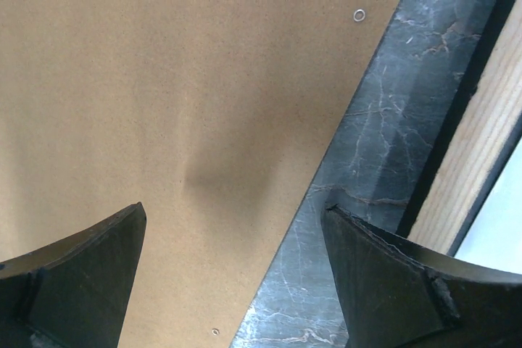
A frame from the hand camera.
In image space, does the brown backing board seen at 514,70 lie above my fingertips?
yes
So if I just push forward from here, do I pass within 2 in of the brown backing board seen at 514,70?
no
